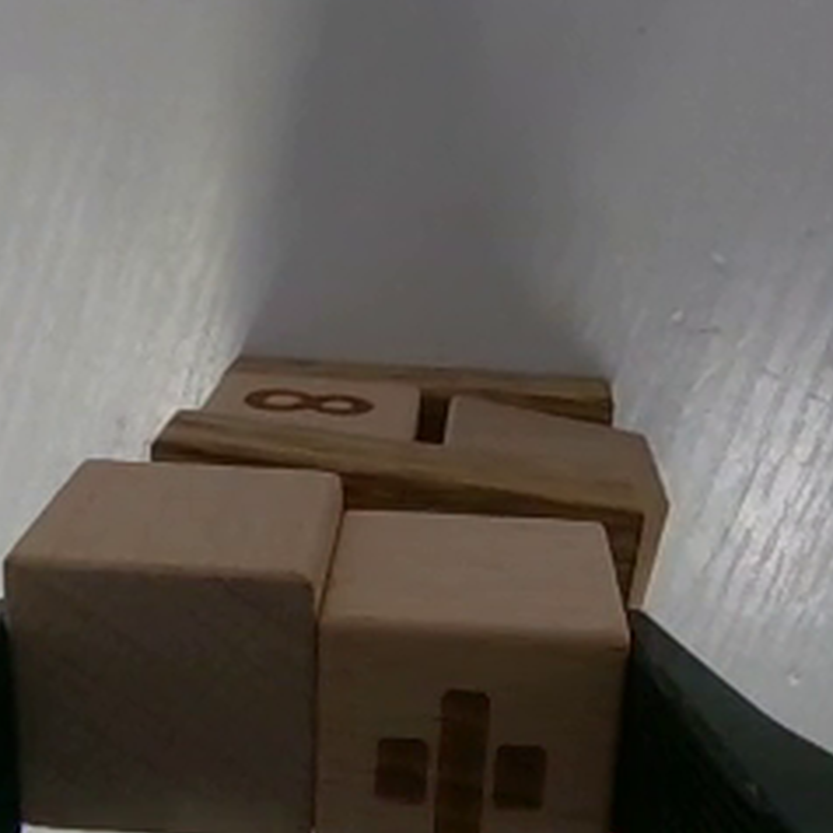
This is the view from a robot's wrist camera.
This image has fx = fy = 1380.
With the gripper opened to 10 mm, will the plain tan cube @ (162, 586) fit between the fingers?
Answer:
no
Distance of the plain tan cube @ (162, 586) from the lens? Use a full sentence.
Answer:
Measured from the camera, the plain tan cube @ (162, 586) is 131 mm away.
